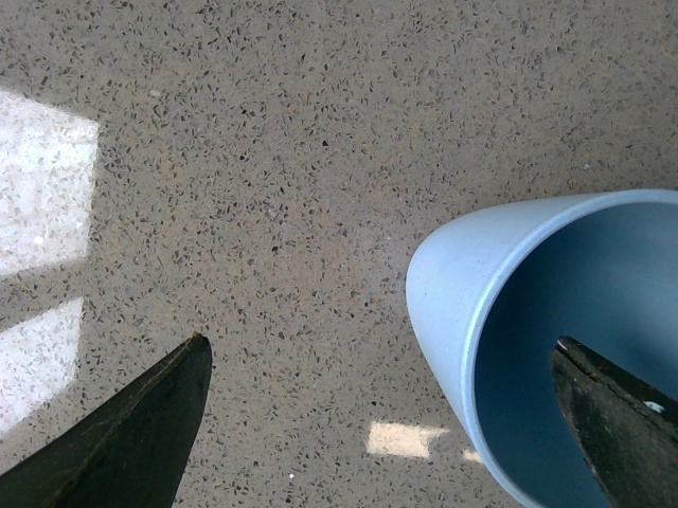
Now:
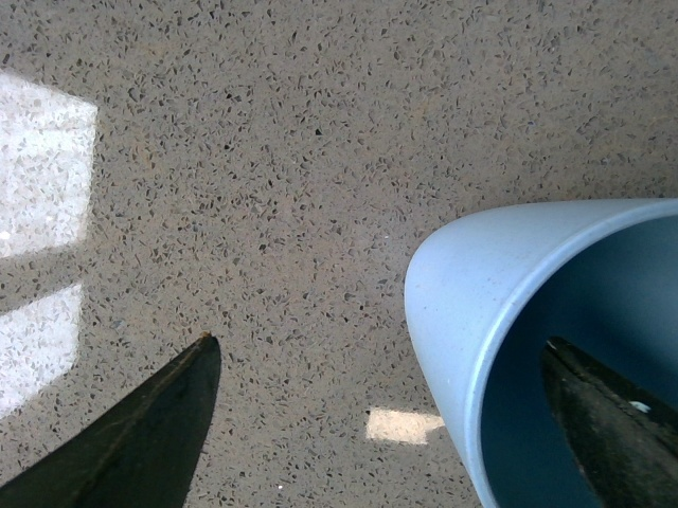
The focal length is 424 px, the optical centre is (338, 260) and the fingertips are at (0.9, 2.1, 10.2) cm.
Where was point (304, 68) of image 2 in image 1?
[312, 86]
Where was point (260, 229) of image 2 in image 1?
[272, 232]
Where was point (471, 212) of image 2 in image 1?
[465, 213]
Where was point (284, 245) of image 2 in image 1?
[295, 246]
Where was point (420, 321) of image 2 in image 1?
[421, 307]
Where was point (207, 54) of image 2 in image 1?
[224, 74]
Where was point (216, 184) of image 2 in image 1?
[232, 191]
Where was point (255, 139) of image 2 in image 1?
[268, 150]
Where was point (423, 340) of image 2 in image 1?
[424, 322]
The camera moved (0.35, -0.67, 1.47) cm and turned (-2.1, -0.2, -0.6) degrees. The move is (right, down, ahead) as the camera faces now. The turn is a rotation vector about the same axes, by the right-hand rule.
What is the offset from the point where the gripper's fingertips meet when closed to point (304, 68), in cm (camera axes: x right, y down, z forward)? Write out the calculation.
Match in image 1: (312, 86)
Lens distortion: small
With the camera's turn undone = (312, 86) rotated by (2.1, 0.2, 0.6) degrees = (315, 67)
Shift in x = 315 - 304 = 11 px
Pixels from centre = 315 - 338 = -23 px
Depth = (focal length · move right - pixels from centre · move ahead) / shift = (424 · 0.35 - (-23) · 1.47) / 11 = (148.4 - (-33.81)) / 11 = 182.21 / 11 = 16.6 cm
Right of the camera = (x - centre x) · depth / focal length = (304 - 338) · 16.6 / 424 = -1.3 cm
Down from the camera = (y - centre y) · depth / focal length = (68 - 260) · 16.6 / 424 = -7.5 cm
Offset = (right, down, depth) - fingertips = (-1.3, -7.5, 16.6) - (0.9, 2.1, 10.2) = (-2.2, -9.6, 6.4) cm
Between the fingers? no
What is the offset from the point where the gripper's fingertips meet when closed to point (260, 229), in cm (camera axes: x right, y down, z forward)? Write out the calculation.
Match in image 1: (272, 232)
Lens distortion: small
With the camera's turn undone = (272, 232) rotated by (2.1, 0.2, 0.6) degrees = (274, 216)
Shift in x = 274 - 260 = 14 px
Pixels from centre = 274 - 338 = -64 px
Depth = (focal length · move right - pixels from centre · move ahead) / shift = (424 · 0.35 - (-64) · 1.47) / 14 = (148.4 - (-94.08)) / 14 = 242.48 / 14 = 17.3 cm
Right of the camera = (x - centre x) · depth / focal length = (260 - 338) · 17.3 / 424 = -3.2 cm
Down from the camera = (y - centre y) · depth / focal length = (229 - 260) · 17.3 / 424 = -1.3 cm
Offset = (right, down, depth) - fingertips = (-3.2, -1.3, 17.3) - (0.9, 2.1, 10.2) = (-4.1, -3.4, 7.1) cm
Between the fingers? no
